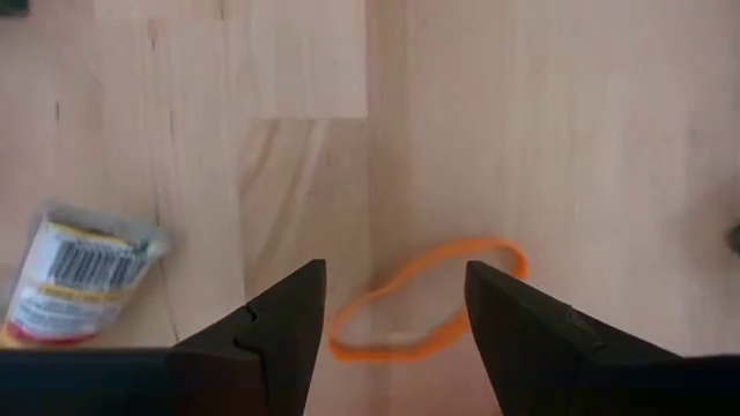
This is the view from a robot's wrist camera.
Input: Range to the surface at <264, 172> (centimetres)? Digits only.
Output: 13.3
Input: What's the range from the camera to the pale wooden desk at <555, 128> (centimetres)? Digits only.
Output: 13.5
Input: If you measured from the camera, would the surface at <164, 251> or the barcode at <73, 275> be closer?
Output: barcode at <73, 275>
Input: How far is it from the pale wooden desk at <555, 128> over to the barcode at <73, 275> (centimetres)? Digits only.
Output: 16.1
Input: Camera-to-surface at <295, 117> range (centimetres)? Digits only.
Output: 13.2
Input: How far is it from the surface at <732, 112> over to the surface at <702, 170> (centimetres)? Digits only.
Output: 2.3
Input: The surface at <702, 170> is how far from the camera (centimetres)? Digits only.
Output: 13.9
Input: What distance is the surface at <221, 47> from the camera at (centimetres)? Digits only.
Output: 12.9
